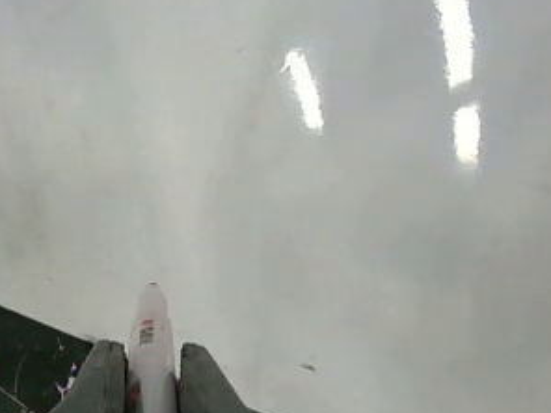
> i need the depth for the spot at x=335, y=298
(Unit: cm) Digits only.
25.7
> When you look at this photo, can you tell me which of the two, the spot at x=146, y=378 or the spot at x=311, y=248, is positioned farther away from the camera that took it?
spot at x=311, y=248
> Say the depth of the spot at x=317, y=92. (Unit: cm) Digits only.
22.7
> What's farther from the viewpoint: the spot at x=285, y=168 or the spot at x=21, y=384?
spot at x=21, y=384
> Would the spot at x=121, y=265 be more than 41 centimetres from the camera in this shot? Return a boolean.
false
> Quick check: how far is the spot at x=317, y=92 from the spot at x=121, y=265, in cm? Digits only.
13.5
